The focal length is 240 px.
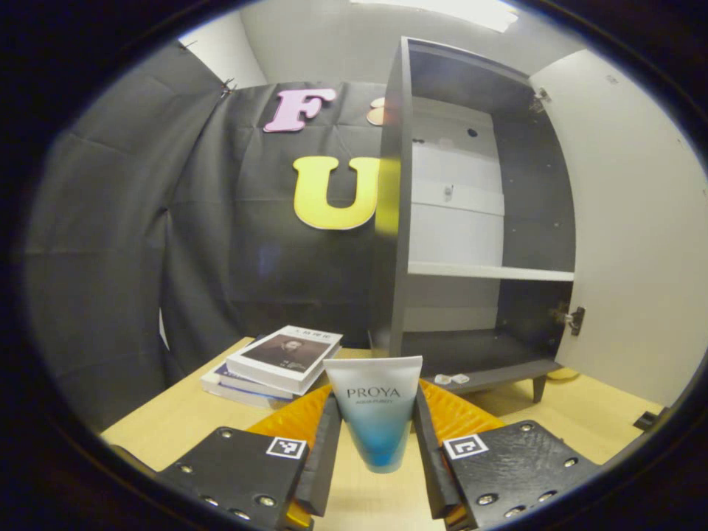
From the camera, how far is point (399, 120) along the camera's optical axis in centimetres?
32.3

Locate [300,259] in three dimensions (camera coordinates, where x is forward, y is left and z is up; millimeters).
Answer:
(854, 198, 26)

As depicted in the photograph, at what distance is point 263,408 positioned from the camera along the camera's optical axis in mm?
402

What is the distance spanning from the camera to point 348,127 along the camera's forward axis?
2.990 ft

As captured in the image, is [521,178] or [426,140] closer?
[521,178]

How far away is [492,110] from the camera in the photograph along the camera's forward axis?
59.6 cm

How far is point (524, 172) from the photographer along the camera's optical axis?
51.4cm

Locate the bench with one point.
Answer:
(596, 420)

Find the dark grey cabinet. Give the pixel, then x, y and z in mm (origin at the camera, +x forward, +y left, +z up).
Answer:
(398, 221), at (307, -59, 67)

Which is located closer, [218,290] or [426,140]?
[426,140]

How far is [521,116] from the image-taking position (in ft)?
1.475

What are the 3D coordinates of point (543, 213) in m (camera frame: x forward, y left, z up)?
(0.453, -0.490, 0.158)

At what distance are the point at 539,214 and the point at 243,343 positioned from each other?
1.091m

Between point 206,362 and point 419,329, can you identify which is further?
point 206,362

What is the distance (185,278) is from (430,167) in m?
1.024

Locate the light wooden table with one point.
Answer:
(198, 413)

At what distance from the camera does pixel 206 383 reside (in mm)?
406

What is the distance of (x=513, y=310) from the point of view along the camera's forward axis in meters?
0.558

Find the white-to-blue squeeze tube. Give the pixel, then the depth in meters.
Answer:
(375, 413), 0.116 meters

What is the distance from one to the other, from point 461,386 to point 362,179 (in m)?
0.836

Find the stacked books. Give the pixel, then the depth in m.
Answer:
[275, 365], 0.434 m

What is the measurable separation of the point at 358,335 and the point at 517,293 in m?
0.583

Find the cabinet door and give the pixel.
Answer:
(640, 221)
